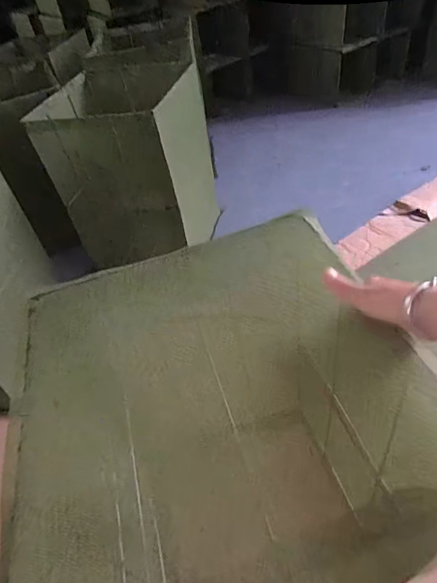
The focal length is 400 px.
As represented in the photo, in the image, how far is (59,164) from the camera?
3.991 feet

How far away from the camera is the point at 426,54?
226.3cm

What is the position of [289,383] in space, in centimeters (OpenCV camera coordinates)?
(7.2, 9.4, 40.1)

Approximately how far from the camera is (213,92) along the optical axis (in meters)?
2.381

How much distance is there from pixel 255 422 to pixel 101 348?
0.198 metres

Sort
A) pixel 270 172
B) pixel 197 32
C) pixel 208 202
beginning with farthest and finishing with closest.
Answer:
pixel 197 32
pixel 270 172
pixel 208 202

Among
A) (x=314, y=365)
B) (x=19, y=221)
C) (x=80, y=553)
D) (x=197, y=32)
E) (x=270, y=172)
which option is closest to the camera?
(x=80, y=553)

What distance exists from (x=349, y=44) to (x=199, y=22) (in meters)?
0.796

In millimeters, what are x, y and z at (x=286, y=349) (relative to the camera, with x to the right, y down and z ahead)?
(74, 63, 430)

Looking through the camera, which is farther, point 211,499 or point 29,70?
point 29,70

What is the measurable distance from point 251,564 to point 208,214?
125.8 centimetres

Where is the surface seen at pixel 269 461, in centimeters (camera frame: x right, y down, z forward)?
(4.5, 15.1, 35.2)

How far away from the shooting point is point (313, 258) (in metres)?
0.517

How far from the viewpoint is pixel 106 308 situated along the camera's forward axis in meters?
0.502

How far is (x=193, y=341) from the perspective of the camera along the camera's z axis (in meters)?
0.453

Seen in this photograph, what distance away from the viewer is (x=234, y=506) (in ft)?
1.088

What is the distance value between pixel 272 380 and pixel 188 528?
155 mm

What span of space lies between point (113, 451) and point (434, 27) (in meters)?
2.709

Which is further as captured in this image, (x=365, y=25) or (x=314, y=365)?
(x=365, y=25)

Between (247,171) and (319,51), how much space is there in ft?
2.906

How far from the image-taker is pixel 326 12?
2.031 meters

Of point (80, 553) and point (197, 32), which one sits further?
point (197, 32)

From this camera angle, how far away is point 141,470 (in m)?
0.361
